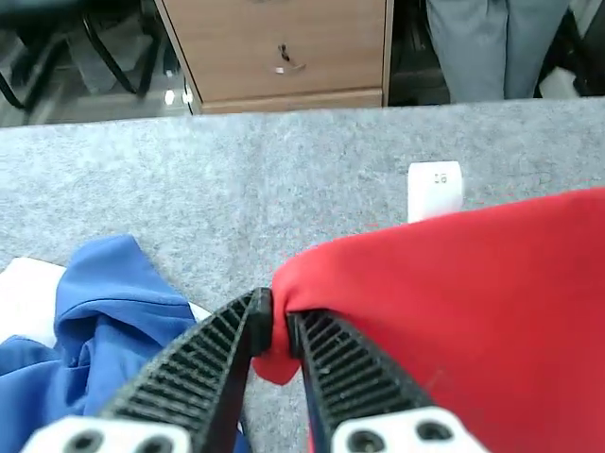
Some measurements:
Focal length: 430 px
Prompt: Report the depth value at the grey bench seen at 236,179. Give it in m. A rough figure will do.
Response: 0.34m

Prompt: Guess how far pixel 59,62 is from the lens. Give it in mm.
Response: 1567mm

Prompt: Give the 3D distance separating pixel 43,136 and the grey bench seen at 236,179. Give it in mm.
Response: 199mm

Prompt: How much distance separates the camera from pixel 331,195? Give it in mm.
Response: 322mm

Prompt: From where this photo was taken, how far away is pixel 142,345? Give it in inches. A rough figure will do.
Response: 10in

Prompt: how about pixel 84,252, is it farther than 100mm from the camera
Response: yes

